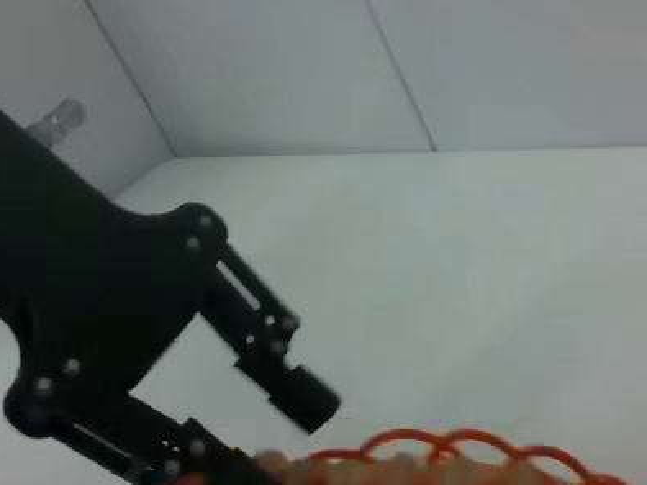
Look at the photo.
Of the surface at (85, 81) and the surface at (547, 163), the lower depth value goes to the surface at (547, 163).
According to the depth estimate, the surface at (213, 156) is 97.0 cm from the camera.
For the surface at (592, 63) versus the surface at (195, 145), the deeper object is the surface at (195, 145).
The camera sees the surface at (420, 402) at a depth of 47.8 cm.
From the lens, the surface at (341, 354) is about 54.7 cm away.
